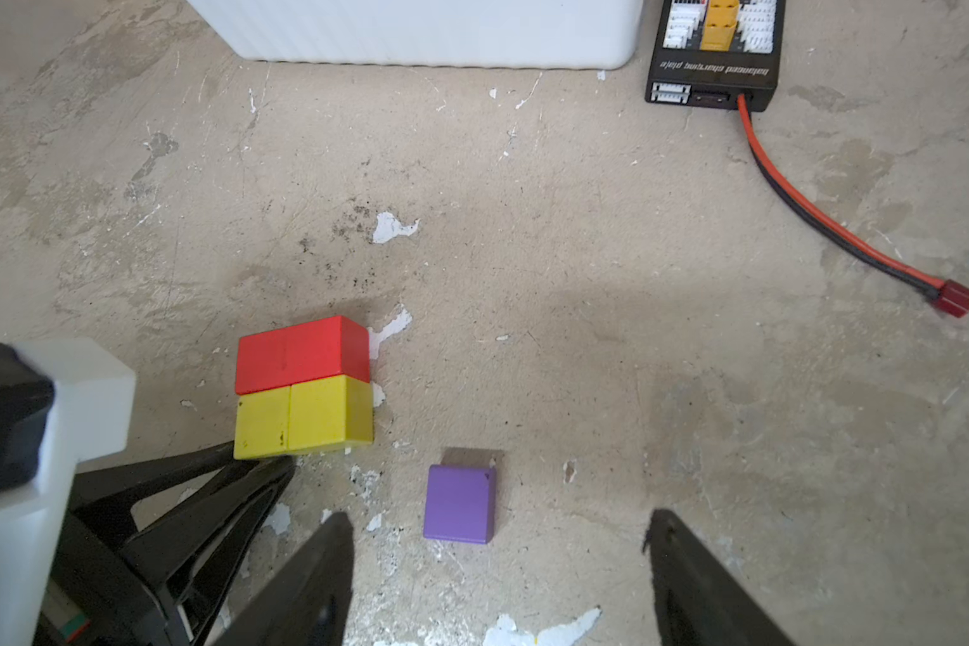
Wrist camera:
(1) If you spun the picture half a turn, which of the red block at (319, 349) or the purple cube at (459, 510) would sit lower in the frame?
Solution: The red block.
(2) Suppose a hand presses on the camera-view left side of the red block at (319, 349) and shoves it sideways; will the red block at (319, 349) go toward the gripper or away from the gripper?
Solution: Toward the gripper.
